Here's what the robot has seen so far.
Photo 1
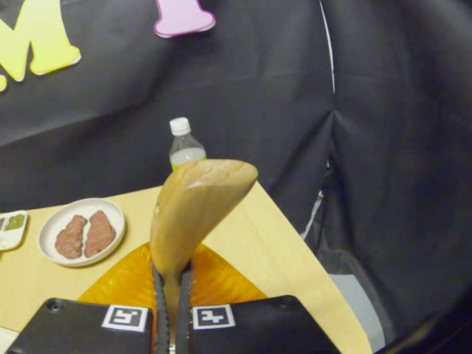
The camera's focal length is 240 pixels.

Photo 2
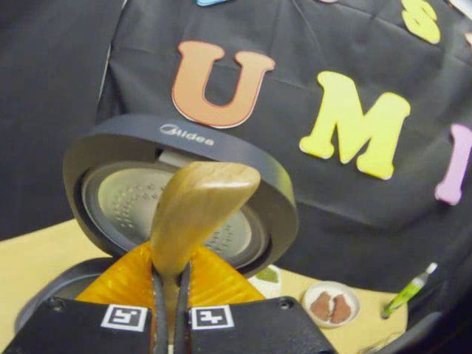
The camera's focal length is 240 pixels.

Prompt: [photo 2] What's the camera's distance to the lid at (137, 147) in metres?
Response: Around 0.14 meters.

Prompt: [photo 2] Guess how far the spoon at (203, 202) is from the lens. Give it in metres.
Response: It's roughly 0.09 meters from the lens.

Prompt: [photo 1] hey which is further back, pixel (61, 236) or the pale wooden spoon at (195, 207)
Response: Pixel (61, 236) is further.

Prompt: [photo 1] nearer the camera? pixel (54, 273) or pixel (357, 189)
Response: Pixel (54, 273) is in front.

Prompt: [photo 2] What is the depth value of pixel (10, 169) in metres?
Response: 0.60 meters or so.

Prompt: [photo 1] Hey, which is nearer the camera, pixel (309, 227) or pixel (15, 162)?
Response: Pixel (15, 162).

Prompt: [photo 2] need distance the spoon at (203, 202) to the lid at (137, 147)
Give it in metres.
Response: Just about 0.08 meters.

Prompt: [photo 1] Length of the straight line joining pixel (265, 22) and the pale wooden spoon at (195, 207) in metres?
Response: It comes to 0.70 meters.

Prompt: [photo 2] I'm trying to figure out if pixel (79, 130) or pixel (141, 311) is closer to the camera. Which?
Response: Pixel (141, 311) is closest.

